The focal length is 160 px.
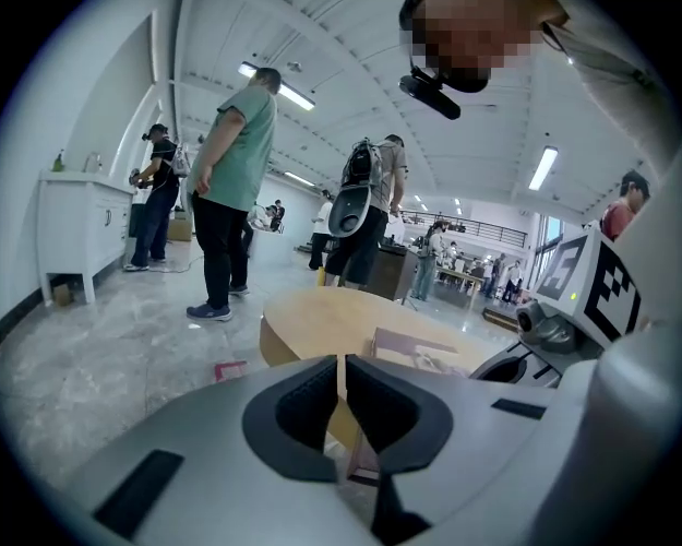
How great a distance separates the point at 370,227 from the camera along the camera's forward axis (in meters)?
1.24

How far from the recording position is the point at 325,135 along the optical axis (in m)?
3.02

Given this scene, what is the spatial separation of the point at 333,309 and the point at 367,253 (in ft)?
3.08

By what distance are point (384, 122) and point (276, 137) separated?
8.463 ft

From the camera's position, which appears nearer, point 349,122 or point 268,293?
point 268,293

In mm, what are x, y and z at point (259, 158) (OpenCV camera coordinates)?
(-484, -674, 811)

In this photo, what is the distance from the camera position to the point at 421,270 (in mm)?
3005

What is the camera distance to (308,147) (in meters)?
3.56

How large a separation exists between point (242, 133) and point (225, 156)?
0.16m

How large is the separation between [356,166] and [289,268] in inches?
87.03

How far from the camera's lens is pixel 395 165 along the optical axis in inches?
45.63

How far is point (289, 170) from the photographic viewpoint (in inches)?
187.05

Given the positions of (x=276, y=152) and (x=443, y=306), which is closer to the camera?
(x=443, y=306)

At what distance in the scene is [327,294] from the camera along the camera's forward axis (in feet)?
1.68

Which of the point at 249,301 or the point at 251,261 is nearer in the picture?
the point at 249,301

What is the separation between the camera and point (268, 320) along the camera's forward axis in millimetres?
278

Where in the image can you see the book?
[415, 348]

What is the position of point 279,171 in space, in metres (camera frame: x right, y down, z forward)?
(-2.012, -3.321, 4.790)
